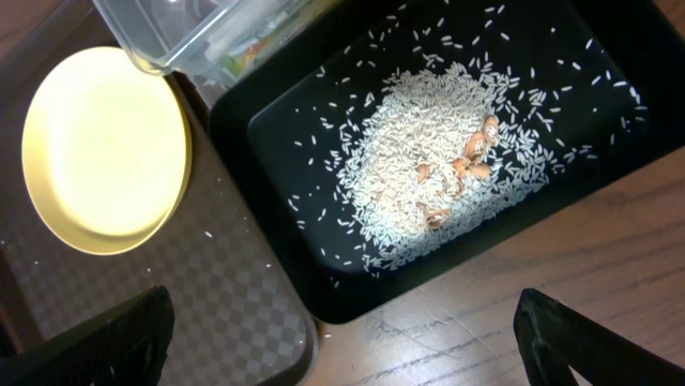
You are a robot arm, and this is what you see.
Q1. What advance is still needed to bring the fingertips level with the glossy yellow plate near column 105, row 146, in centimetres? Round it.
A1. Still 24 cm.

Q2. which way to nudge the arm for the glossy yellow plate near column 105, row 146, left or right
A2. Left, as far as I can tell.

